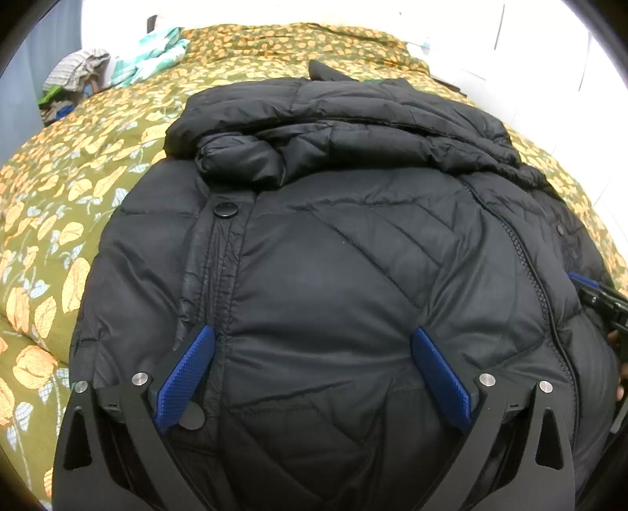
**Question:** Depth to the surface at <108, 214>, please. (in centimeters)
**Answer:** about 14.7 cm

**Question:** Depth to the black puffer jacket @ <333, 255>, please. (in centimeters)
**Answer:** about 12.2 cm

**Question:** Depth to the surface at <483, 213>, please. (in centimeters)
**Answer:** about 13.6 cm

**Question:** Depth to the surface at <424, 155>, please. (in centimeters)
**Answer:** about 16.2 cm

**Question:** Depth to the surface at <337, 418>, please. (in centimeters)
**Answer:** about 8.8 cm

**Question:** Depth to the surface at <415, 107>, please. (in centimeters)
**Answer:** about 18.1 cm

